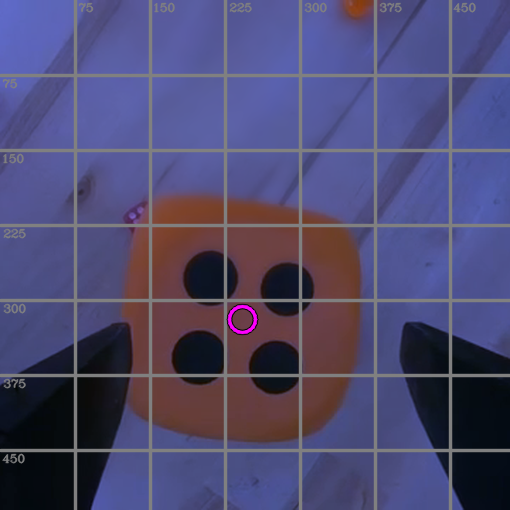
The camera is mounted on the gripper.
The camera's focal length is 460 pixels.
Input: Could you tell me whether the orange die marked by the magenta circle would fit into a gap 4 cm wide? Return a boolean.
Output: false
